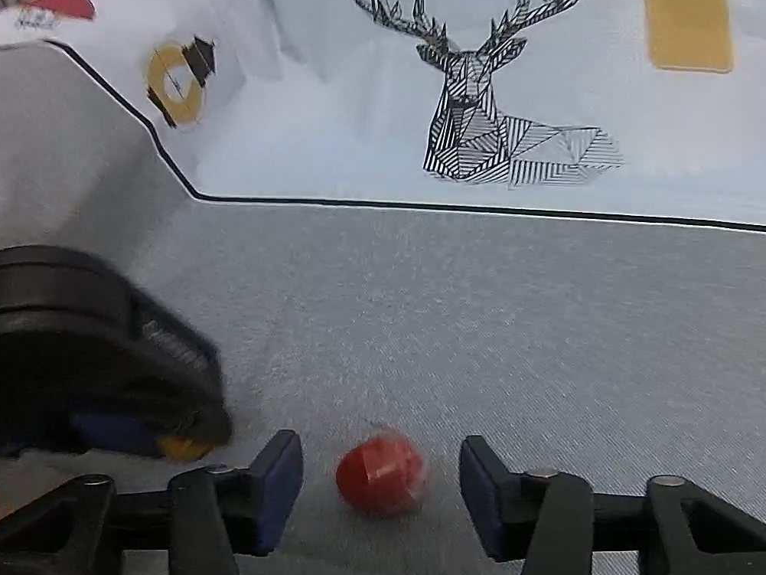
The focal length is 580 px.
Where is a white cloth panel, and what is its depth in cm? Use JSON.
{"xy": [540, 52], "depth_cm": 35.0}
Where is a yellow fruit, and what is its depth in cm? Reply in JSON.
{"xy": [178, 448], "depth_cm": 22.7}
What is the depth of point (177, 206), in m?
0.360
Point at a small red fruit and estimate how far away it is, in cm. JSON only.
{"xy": [383, 471], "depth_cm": 19.5}
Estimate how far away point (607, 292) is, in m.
0.259
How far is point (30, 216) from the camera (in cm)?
25.7
